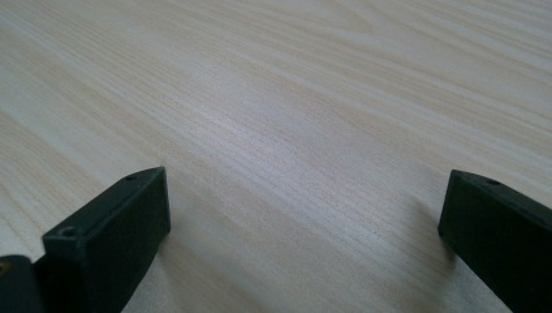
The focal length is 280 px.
in the picture how much farther away the spot at pixel 421,33 is than the spot at pixel 179,273
Give it in centimetres. Answer in a sentence.
I'd say 4.8 centimeters.
in the picture how much farther away the spot at pixel 63,42 is than the spot at pixel 67,175
Give it in centimetres. Answer in a sentence.
I'd say 3.2 centimeters.
How far off is the spot at pixel 63,42 from the spot at pixel 167,292 in centimetres? Answer in a sentence.
I get 13.3 centimeters.
Is the spot at pixel 167,292 more than 15 centimeters from where the picture was taken? True or false?
false
How far off is the spot at pixel 138,178 from whoever took this picture in centimetres? Answer in a sentence.
Its depth is about 7.4 centimeters.
I'd like the distance from the camera to the spot at pixel 445,227. Give it in centimetres. Tell me briefly.
9.4 centimeters, roughly.
From the spot at pixel 67,175, how far is the spot at pixel 421,33 in centimetres? Tell me briefly.
Estimated: 17.3 centimeters.
